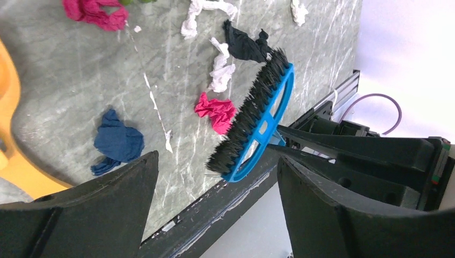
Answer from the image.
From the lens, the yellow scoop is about 17.9 cm away.
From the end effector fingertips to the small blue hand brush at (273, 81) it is 7.2 cm.
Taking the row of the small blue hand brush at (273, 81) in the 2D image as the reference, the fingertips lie below it.
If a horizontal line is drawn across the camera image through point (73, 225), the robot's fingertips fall above it.
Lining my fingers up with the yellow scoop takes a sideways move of 15.6 cm left.
